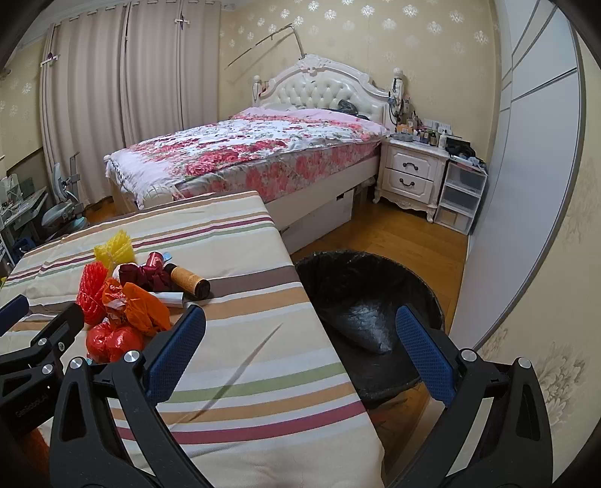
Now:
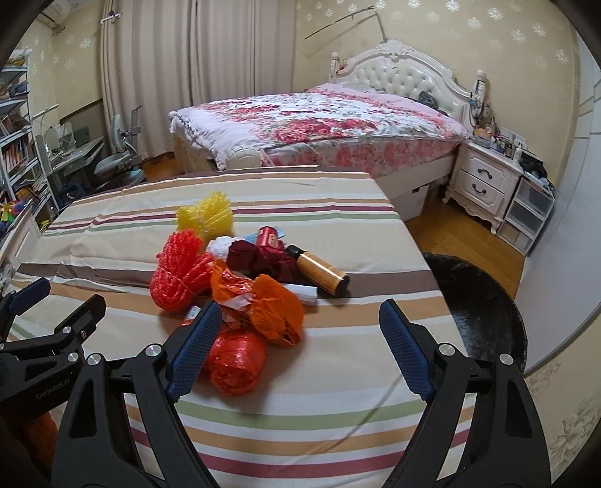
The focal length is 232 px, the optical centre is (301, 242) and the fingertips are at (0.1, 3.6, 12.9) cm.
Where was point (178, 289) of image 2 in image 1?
[91, 305]
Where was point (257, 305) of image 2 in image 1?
[127, 304]
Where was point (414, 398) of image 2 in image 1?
[263, 377]
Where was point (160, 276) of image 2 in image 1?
[79, 296]
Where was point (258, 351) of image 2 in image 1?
[134, 339]
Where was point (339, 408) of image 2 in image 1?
[197, 384]
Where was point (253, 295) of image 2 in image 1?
[126, 298]
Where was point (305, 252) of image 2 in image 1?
[177, 266]
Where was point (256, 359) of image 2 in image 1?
[133, 346]
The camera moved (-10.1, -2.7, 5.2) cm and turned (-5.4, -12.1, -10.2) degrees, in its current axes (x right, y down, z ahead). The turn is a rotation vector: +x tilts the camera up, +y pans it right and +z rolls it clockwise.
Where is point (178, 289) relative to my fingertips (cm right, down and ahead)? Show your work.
Match in image 1: (91, 305)
Lens distortion: too large to triangulate
Estimated depth ≈ 17.6 cm
Right of the camera ≈ -10.5 cm
Down from the camera ≈ 4.1 cm
Offset = (right, down, depth) − fingertips = (-10.5, 4.1, 17.6) − (0.1, 3.6, 12.9) = (-10.6, 0.5, 4.7) cm
Between the fingers? no
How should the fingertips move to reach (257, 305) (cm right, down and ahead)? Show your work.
Match in image 1: (127, 304)
Lens distortion: too large to triangulate
Estimated depth ≈ 15.0 cm
Right of the camera = (x − centre x) × depth ÷ focal length = (257 − 301) × 15.0 ÷ 232 = -2.8 cm
Down from the camera = (y − centre y) × depth ÷ focal length = (305 − 242) × 15.0 ÷ 232 = 4.1 cm
Offset = (right, down, depth) − fingertips = (-2.8, 4.1, 15.0) − (0.1, 3.6, 12.9) = (-2.9, 0.5, 2.1) cm
Between the fingers? no
